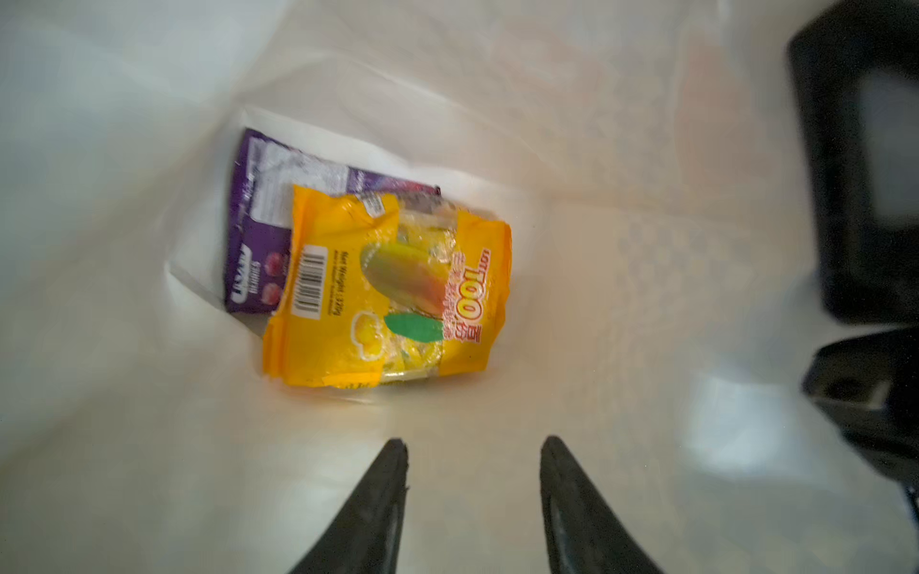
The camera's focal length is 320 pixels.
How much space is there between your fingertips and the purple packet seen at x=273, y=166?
21.5 cm

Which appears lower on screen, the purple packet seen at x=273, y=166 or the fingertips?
the fingertips

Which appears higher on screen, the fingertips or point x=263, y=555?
the fingertips

